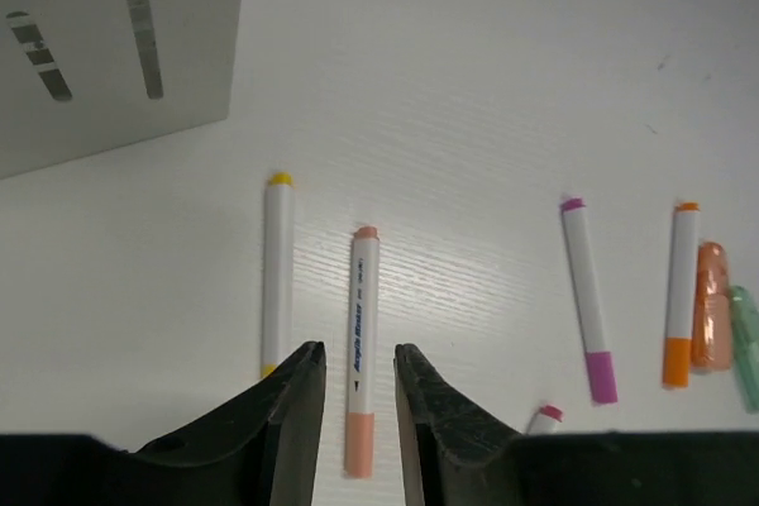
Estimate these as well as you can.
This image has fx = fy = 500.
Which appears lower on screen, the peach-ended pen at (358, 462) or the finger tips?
the peach-ended pen at (358, 462)
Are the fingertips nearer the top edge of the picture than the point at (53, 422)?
yes
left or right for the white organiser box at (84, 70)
left
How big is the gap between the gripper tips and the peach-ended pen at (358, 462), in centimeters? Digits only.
10.6
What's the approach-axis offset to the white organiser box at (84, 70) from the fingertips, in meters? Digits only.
0.078
